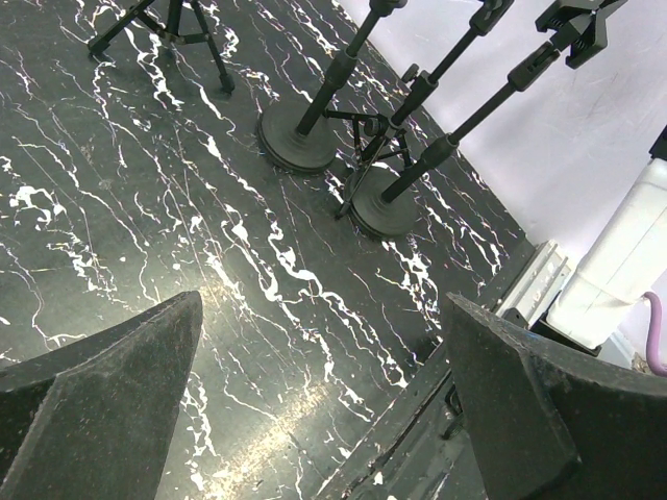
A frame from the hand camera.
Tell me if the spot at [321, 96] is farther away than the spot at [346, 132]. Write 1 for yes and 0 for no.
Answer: 0
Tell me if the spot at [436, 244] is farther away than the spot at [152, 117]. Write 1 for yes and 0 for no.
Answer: 1
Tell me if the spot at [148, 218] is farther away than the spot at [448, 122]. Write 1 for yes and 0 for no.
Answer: 0
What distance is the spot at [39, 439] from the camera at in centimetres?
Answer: Somewhere near 6.4 cm.
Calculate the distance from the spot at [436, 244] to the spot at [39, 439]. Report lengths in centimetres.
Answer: About 55.7 cm, straight-line.
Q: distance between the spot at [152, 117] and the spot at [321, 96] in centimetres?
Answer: ~19.2 cm
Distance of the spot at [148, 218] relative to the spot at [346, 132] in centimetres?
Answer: About 30.6 cm.
